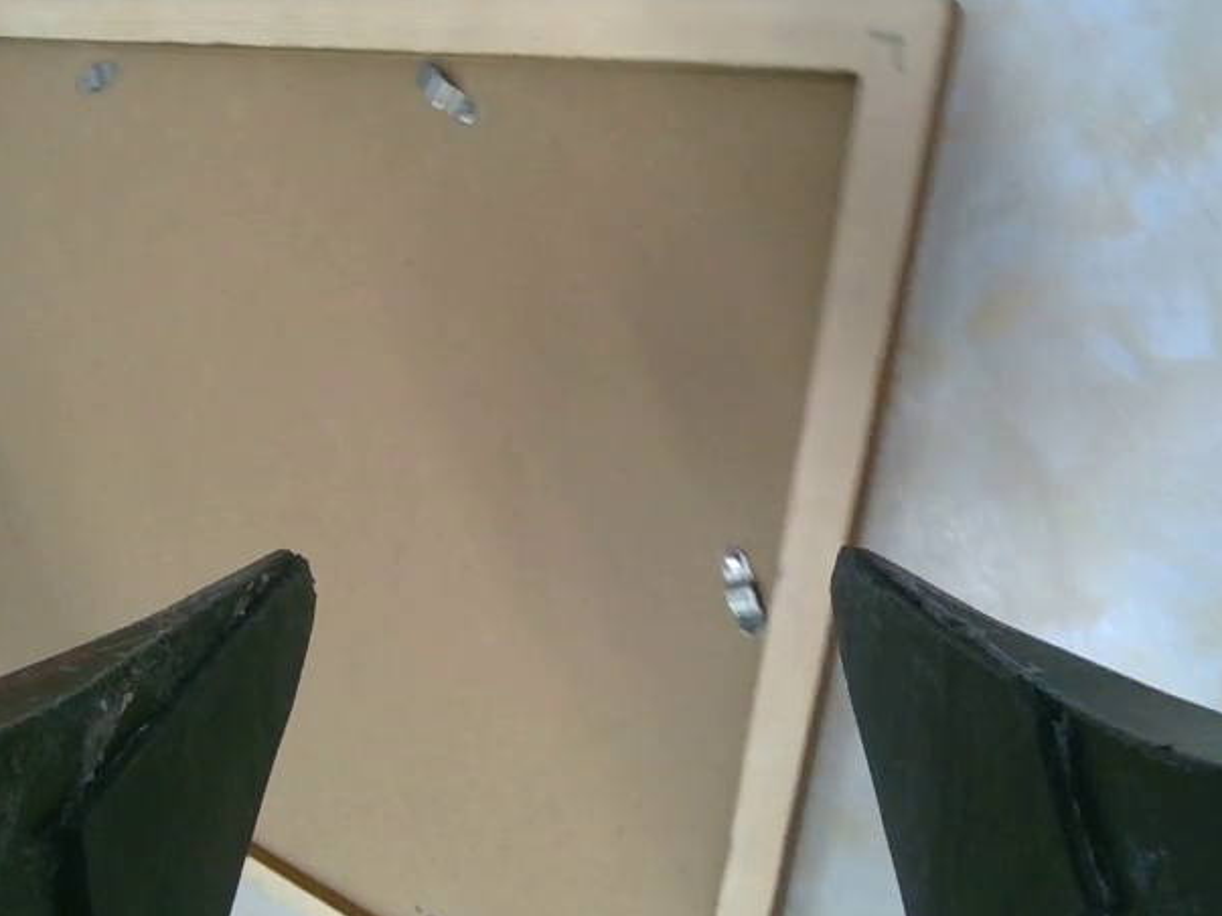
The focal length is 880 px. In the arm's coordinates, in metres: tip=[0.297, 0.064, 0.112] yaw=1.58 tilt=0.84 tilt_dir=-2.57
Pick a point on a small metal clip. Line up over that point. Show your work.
Small metal clip: at (746, 606)
Spot straight below the gripper: (765, 459)
Offset right in the picture ≈ -0.003 m
Offset up in the picture ≈ -0.043 m
Picture right, in the arm's axes = (cos(yaw), sin(yaw)) = (cos(1.58), sin(1.58)) = (-0.009, 1.000)
Picture up, in the arm's axes = (-sin(yaw), cos(yaw)) = (-1.000, -0.009)
Move = offset right × picture right + offset up × picture up = -0.003 × (-0.009, 1.000) + (-0.043) × (-1.000, -0.009) = (0.043, -0.003) m
Goal = tip + move = (0.297, 0.064) + (0.043, -0.003) = (0.340, 0.061) m
Distance to move = √(0.043² + (-0.003)²) = 0.043 m
Lined up before the move (within 0.02 m)? 0.043 ≥ 0.02, so no
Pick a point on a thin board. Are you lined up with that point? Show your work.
Thin board: at (351, 329)
Spot straight below the gripper: (765, 459)
Offset right in the picture ≈ -0.145 m
Offset up in the picture ≈ 0.028 m
Picture right, in the arm's axes = (cos(yaw), sin(yaw)) = (cos(1.58), sin(1.58)) = (-0.009, 1.000)
Picture up, in the arm's axes = (-sin(yaw), cos(yaw)) = (-1.000, -0.009)
Move = offset right × picture right + offset up × picture up = -0.145 × (-0.009, 1.000) + 0.028 × (-1.000, -0.009) = (-0.027, -0.145) m
Goal = tip + move = (0.297, 0.064) + (-0.027, -0.145) = (0.270, -0.081) m
Distance to move = √((-0.027)² + (-0.145)²) = 0.147 m
Lined up (within 0.02 m)? 0.147 ≥ 0.02, so no
